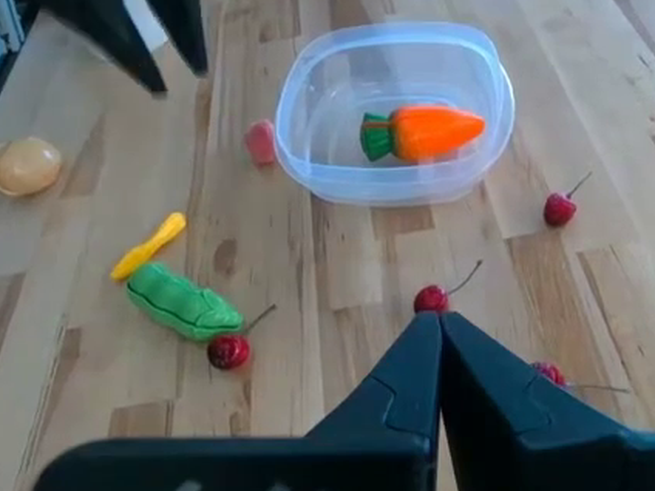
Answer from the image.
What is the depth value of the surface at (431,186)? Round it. approximately 34 centimeters
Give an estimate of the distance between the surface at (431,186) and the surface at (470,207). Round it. approximately 4 centimeters
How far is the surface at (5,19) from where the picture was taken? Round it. approximately 66 centimeters
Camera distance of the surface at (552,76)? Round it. approximately 43 centimeters
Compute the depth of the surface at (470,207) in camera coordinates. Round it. approximately 36 centimeters
